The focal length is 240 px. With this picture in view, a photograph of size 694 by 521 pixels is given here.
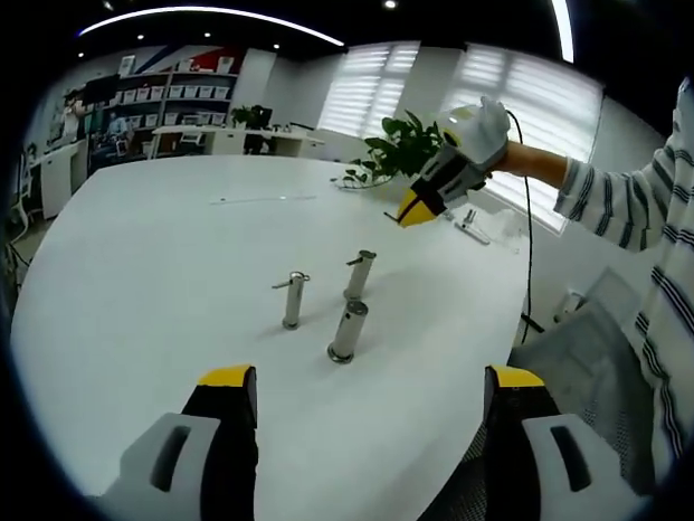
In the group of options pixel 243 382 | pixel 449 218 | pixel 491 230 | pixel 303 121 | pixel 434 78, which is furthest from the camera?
pixel 303 121

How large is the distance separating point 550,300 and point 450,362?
7.630 ft

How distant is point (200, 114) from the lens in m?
3.280

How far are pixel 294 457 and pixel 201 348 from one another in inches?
4.94

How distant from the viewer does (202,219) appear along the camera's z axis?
1.219ft

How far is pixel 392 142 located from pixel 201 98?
4578mm

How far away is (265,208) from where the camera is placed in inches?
18.80

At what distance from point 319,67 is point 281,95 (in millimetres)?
1127

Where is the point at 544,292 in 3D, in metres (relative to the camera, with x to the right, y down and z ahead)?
(1.902, 0.299, 1.688)

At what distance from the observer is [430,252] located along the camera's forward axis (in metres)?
0.520

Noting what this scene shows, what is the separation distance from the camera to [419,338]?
270 millimetres

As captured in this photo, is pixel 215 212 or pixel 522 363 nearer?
pixel 522 363

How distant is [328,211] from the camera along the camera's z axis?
0.556 meters

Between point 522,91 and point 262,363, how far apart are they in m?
2.852

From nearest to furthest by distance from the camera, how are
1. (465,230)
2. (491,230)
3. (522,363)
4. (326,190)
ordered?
(522,363) → (326,190) → (465,230) → (491,230)

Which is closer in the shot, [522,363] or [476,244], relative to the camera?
[522,363]

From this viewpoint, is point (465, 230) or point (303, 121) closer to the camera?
point (465, 230)

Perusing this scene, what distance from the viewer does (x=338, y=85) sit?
3292 millimetres

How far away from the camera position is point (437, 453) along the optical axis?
142 mm

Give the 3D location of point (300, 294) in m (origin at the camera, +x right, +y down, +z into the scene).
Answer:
(-0.044, 0.032, 0.217)

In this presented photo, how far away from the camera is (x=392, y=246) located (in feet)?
1.598

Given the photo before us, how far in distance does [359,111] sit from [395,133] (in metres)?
2.827

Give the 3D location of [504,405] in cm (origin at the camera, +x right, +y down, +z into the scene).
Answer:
(6.4, 6.0, 6.8)
